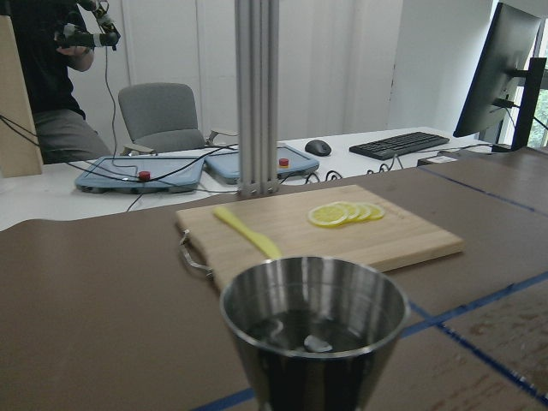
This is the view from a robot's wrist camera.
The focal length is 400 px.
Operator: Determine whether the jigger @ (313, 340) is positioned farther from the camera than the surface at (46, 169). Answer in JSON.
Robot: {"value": false}
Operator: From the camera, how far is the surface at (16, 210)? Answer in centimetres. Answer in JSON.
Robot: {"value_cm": 86.4}
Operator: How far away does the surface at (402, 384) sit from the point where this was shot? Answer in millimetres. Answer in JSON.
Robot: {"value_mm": 325}
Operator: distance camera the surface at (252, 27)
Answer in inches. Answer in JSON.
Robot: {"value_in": 23.1}
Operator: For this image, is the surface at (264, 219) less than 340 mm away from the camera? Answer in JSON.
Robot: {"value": false}
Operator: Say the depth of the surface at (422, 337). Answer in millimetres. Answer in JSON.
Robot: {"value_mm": 377}
